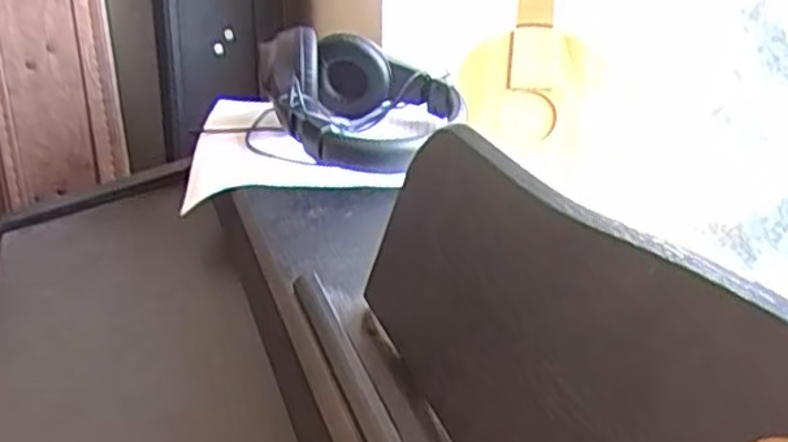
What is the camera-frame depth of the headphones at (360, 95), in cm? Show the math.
Edges: (258, 46), (428, 136)
Physical size across the line of sight ≈ 17.6 cm
Size in pixels = √((428 − 258)² + (136 − 46)²) = 192 px
Focal length ≈ 780 px
Depth = focal length × physical size / size in pixels = 780 × 17.6 / 192 = 71.5 cm
